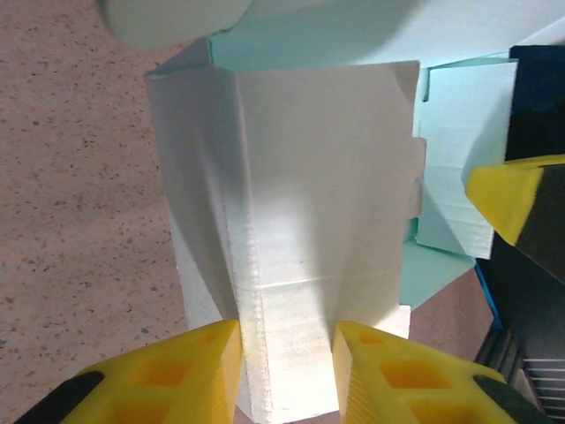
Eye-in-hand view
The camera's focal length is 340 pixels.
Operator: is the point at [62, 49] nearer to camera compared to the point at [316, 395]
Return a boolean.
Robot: false
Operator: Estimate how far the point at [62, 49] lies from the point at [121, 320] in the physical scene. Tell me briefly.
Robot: Measured point to point, the point at [121, 320] and the point at [62, 49] are 18.6 centimeters apart.
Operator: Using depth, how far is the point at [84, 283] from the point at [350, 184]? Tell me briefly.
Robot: The 3D distance between the point at [84, 283] and the point at [350, 184] comes to 18.3 centimeters.
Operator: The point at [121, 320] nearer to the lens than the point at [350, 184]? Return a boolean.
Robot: false
